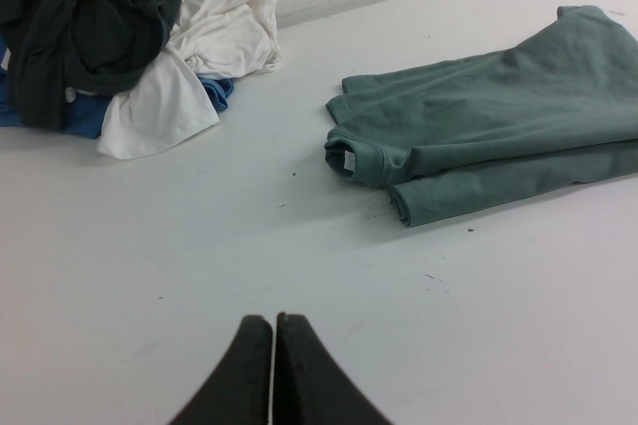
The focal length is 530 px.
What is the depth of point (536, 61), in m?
0.563
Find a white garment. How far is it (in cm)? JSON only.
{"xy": [161, 113], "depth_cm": 61.3}
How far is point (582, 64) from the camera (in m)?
0.557
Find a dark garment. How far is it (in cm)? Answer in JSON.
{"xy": [476, 131], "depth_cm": 49.8}
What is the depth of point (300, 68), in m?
0.691
